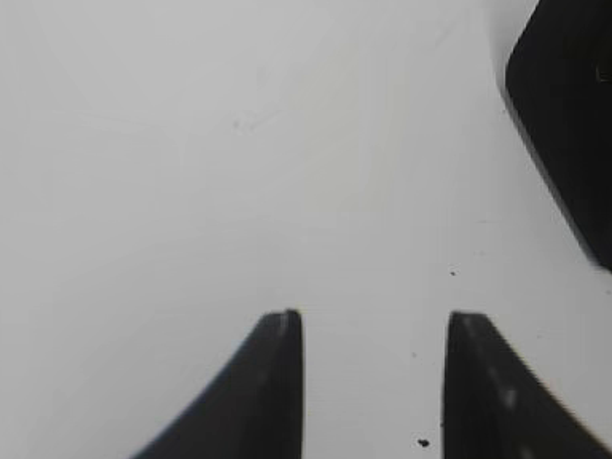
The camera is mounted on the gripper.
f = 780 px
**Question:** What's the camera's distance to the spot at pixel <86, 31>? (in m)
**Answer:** approx. 0.524 m

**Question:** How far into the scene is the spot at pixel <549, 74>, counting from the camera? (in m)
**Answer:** approx. 0.460 m

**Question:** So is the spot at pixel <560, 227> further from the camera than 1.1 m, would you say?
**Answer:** no

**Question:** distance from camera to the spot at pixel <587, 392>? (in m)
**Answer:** approx. 0.390 m

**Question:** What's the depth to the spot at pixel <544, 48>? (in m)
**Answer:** approx. 0.463 m

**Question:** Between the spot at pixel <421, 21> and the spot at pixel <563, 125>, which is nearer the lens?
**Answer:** the spot at pixel <563, 125>

